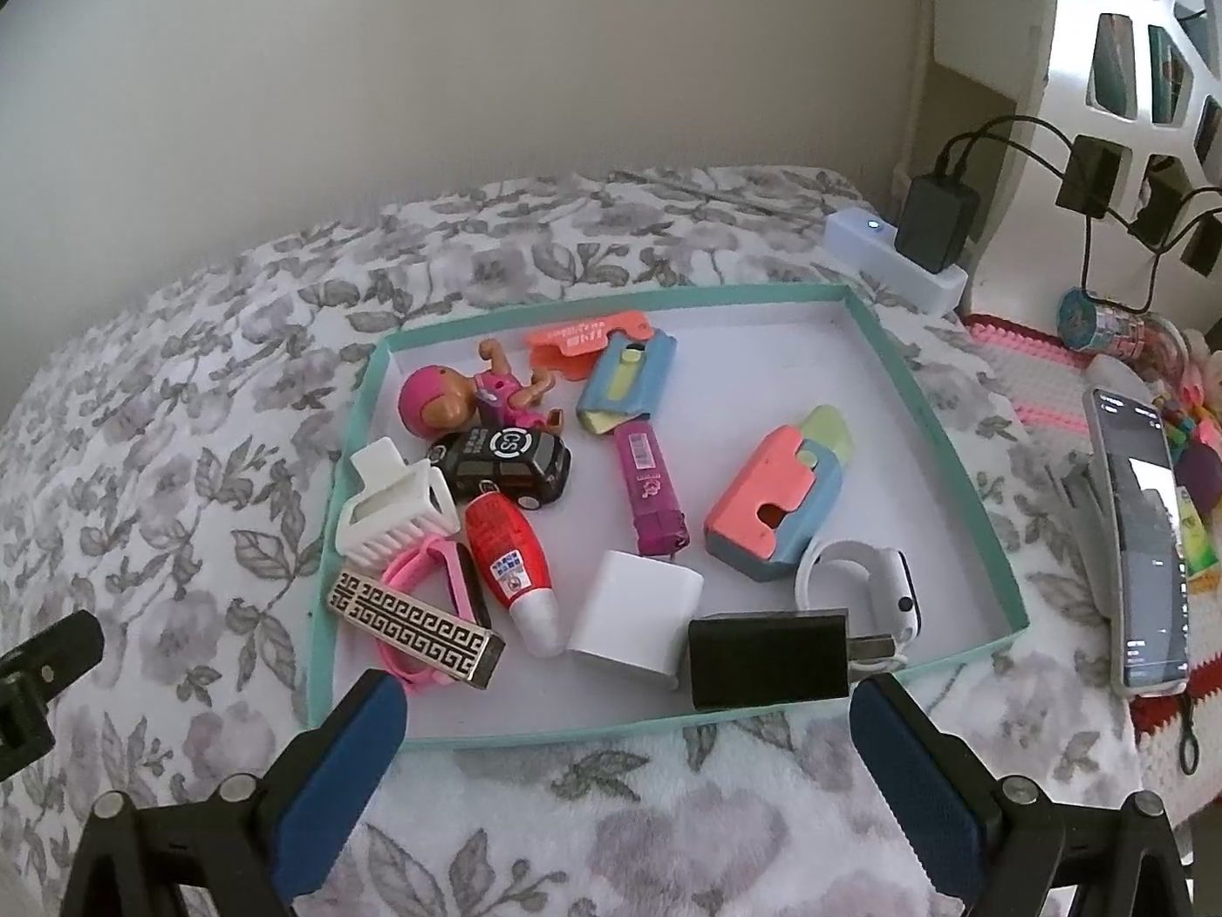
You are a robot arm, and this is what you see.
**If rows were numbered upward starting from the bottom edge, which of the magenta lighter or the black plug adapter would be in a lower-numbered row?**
the magenta lighter

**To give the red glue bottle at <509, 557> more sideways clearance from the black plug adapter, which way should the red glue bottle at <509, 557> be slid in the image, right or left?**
left

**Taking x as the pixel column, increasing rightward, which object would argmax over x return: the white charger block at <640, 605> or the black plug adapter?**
the black plug adapter

